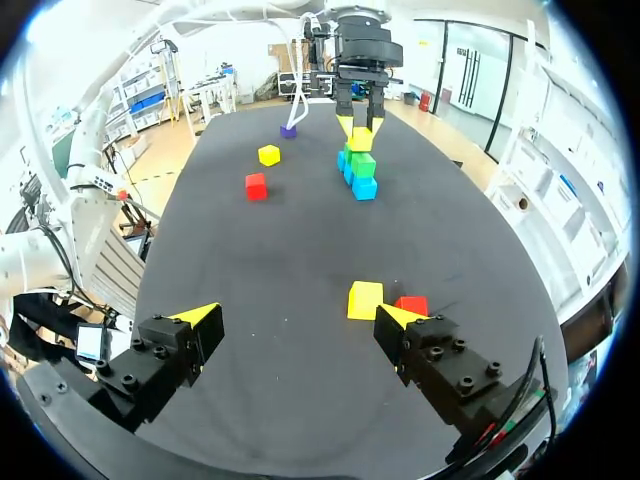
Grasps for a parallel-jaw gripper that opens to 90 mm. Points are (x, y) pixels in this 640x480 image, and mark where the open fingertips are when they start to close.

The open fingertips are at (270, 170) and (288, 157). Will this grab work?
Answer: No

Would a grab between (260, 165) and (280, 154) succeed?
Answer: Yes

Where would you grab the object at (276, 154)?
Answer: [[258, 166], [282, 153]]

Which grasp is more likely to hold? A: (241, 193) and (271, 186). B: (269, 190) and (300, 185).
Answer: A

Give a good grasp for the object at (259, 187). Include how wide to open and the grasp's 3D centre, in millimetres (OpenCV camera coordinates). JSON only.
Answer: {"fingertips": [[242, 193], [271, 188]], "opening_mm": 50, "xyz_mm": [-81, -69, 334]}

